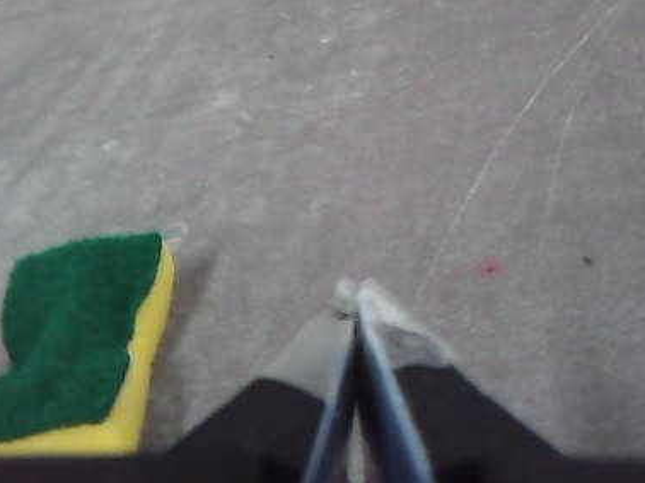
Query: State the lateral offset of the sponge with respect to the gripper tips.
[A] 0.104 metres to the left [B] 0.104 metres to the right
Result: A
